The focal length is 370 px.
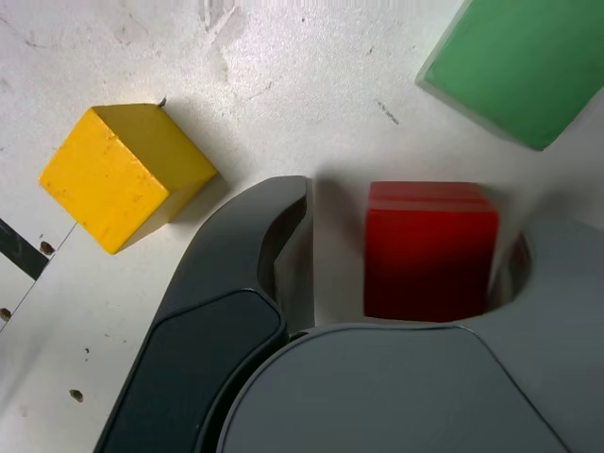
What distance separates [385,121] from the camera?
13.9 centimetres

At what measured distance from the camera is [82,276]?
0.665 feet

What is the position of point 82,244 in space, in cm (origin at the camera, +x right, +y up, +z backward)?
(-11.6, -1.0, -19.5)

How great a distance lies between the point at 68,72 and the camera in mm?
164

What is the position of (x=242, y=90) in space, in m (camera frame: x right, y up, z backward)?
(-0.023, 0.055, -0.148)

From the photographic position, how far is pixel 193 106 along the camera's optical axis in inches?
6.09

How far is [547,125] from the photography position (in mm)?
91

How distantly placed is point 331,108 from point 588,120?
0.089 m

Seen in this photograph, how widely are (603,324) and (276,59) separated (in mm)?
128

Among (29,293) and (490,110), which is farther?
(29,293)

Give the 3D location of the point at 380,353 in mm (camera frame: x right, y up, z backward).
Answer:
(13, -21, -61)

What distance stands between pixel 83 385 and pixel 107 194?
165mm

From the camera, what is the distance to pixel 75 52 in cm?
16.0

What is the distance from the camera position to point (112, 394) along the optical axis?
0.230 metres

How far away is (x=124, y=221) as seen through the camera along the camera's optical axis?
0.449 feet

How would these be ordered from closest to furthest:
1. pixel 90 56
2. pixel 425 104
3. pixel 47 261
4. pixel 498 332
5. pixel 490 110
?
1. pixel 498 332
2. pixel 490 110
3. pixel 425 104
4. pixel 90 56
5. pixel 47 261

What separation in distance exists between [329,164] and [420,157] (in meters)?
0.035

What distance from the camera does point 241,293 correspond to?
0.251 feet

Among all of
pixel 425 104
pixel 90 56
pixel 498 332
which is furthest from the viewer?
pixel 90 56

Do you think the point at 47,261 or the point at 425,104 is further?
the point at 47,261

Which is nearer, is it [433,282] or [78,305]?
[433,282]

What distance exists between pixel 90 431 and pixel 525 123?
0.302m

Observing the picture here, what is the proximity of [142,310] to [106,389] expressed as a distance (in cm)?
7.3
